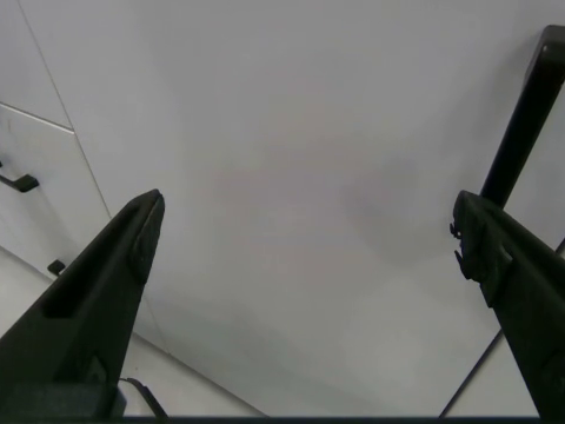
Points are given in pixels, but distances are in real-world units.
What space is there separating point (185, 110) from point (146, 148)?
69 mm

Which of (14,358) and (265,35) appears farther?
(265,35)

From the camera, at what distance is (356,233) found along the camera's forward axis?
0.240 m

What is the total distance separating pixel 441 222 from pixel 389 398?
0.221 meters

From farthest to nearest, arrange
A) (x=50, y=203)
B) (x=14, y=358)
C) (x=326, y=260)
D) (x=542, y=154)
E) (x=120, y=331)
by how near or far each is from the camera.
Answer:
1. (x=50, y=203)
2. (x=326, y=260)
3. (x=542, y=154)
4. (x=120, y=331)
5. (x=14, y=358)

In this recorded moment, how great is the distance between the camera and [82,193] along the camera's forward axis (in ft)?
1.389

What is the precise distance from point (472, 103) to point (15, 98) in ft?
1.324

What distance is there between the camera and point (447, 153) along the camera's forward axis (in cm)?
17.9

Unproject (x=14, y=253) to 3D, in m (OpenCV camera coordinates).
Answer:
(-0.559, 0.087, 0.797)

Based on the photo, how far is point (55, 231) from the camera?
56.7 centimetres

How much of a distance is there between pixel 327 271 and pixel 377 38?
164 mm

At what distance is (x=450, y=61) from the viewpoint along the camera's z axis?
6.08 inches

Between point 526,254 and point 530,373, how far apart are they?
2.8cm

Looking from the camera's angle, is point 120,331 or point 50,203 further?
point 50,203

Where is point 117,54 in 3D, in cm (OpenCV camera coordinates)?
(-10.9, -10.4, 25.3)

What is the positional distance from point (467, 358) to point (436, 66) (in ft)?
0.657

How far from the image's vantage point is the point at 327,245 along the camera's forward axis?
0.853 ft

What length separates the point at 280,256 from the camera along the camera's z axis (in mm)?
295

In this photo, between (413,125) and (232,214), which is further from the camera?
(232,214)

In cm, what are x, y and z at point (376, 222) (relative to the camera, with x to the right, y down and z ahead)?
(5.5, 0.6, 22.6)

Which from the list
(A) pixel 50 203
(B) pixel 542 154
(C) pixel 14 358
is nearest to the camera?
(C) pixel 14 358

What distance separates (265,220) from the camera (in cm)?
27.8

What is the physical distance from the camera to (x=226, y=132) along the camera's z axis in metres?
0.243
